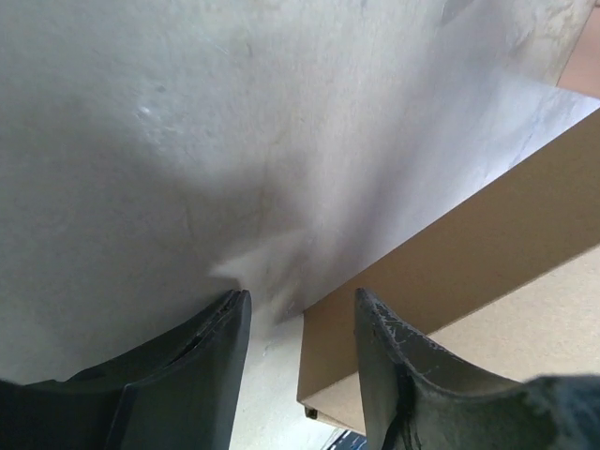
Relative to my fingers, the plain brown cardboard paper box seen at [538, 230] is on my right.
